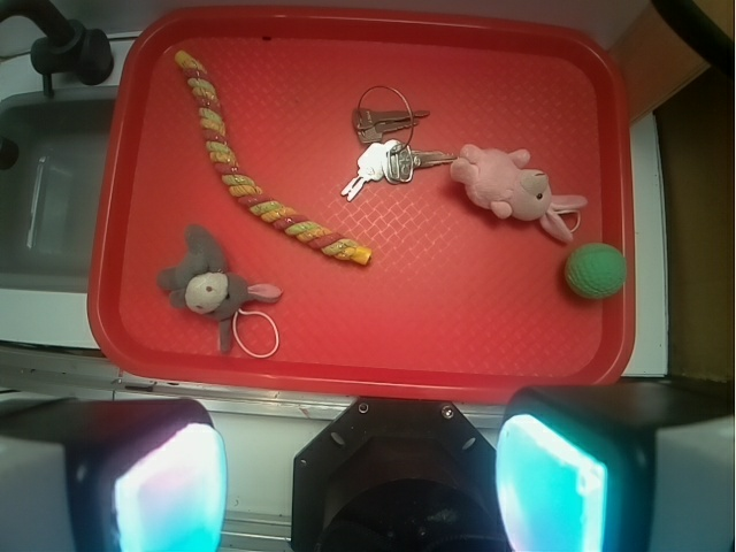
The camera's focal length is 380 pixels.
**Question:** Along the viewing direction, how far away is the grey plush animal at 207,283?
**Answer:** 25.7 cm from the camera.

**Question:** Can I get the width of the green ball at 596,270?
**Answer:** That'd be about 4.2 cm.

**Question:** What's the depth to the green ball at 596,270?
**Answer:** I'd say 26.4 cm.

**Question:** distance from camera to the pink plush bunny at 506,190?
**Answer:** It's about 27.1 cm away.

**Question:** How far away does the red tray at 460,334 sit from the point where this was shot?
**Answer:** Looks like 28.7 cm.

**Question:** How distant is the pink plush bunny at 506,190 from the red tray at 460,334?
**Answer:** That's roughly 11.1 cm.

